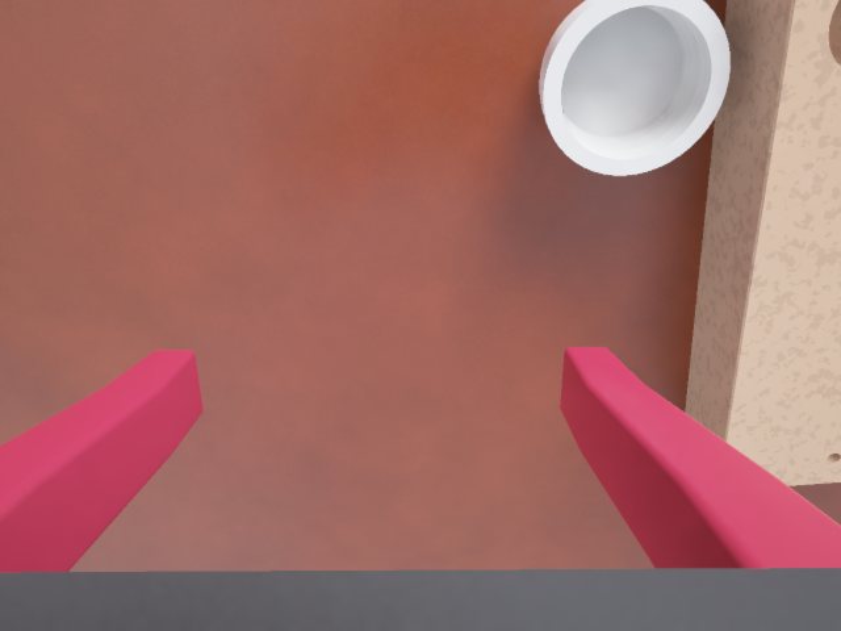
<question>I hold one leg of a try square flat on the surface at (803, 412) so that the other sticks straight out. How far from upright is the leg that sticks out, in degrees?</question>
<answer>around 0 deg</answer>
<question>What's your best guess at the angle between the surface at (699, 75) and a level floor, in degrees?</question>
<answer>around 87 deg</answer>
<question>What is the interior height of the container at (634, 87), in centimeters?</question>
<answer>around 1.6 centimetres</answer>
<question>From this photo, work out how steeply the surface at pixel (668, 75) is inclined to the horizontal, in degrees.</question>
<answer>around 0 deg</answer>
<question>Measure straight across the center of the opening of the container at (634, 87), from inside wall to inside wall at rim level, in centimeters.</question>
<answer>around 3.5 centimetres</answer>
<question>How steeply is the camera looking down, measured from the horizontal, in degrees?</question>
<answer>around 58 deg</answer>
